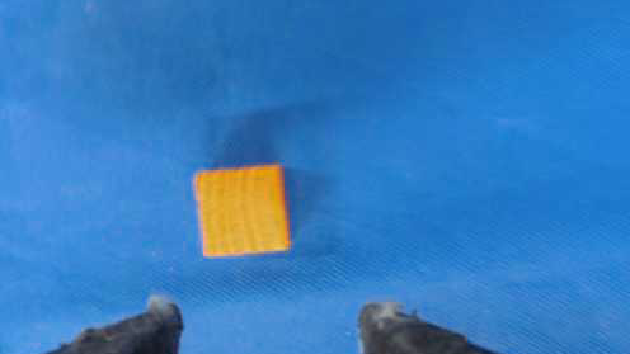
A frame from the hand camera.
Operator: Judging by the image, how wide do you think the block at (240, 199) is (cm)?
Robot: 2.5 centimeters.
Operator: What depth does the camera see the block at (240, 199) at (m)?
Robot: 0.238 meters.
